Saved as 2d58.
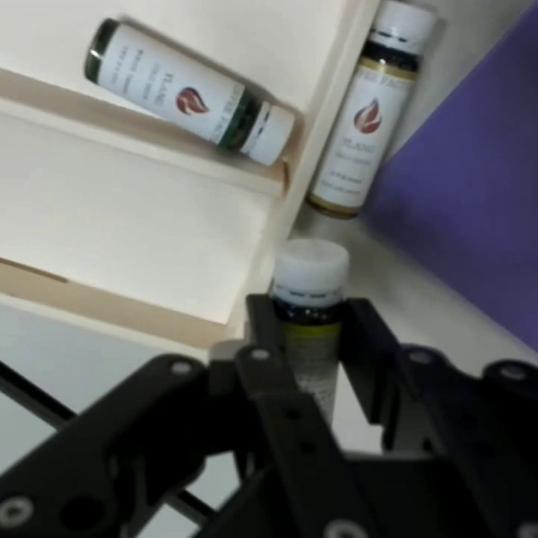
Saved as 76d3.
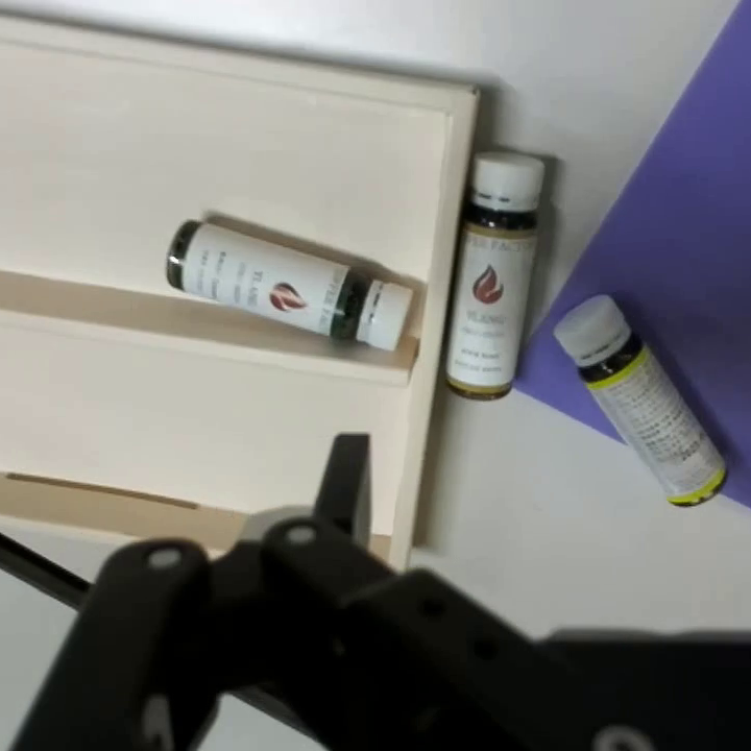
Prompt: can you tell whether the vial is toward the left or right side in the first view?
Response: left

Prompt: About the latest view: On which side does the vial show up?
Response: right

